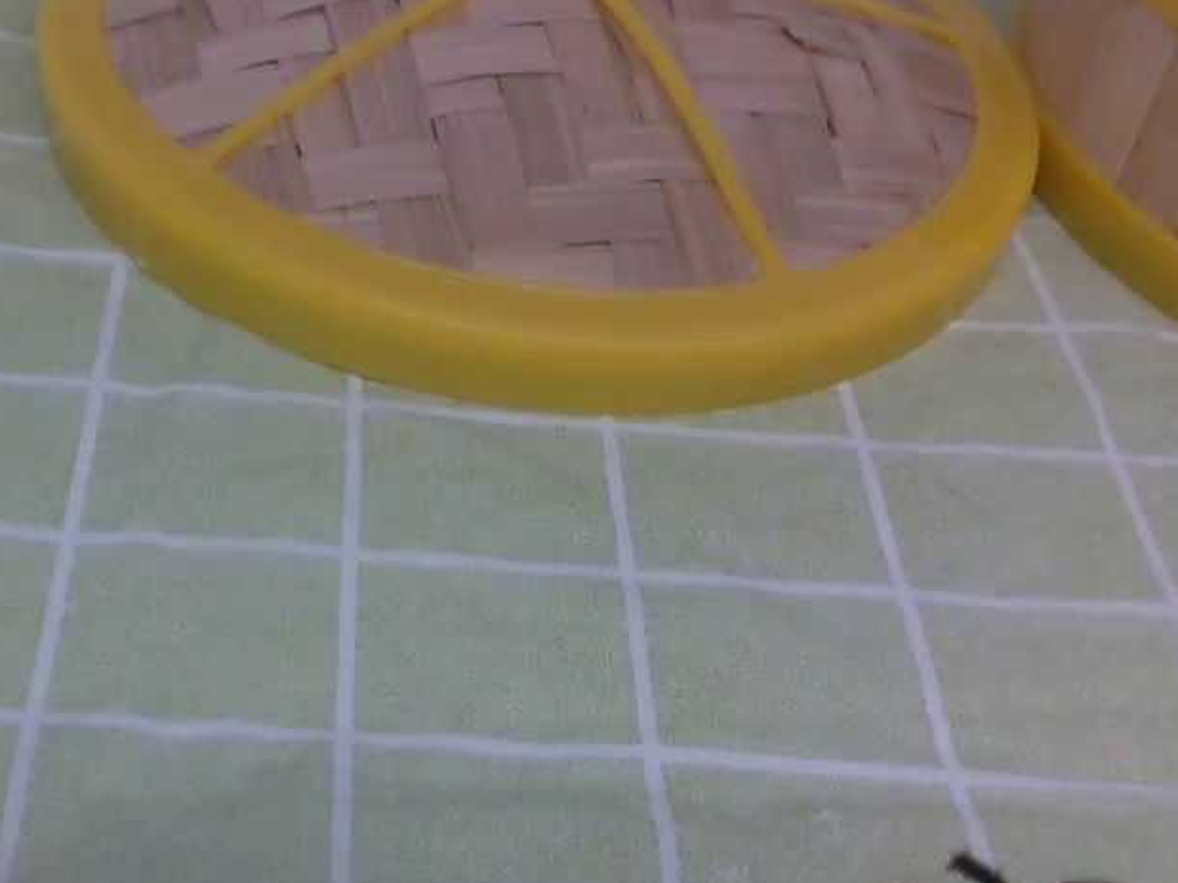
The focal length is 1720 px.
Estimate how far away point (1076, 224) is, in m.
0.378
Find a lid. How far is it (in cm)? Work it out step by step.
Position in the image: (540, 163)
Edges: (56, 144), (1034, 144)
Apparent size = 1034 − 56 = 978 px
Actual size ≈ 20.7 cm
Distance from the camera = focal length × actual size ÷ apparent size = 1720 × 20.7 ÷ 978 = 36.4 cm
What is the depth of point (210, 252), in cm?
32.5
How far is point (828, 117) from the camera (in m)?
0.361
